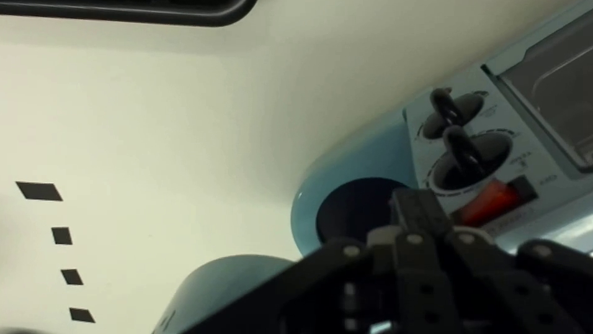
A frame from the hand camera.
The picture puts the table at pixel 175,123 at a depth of 0.372 m.
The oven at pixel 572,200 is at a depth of 0.141 m.
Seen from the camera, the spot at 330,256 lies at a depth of 0.118 m.
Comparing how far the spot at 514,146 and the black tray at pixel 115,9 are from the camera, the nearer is the spot at 514,146.
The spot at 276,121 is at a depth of 0.357 m.
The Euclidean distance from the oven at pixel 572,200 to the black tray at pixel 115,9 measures 0.300 m.
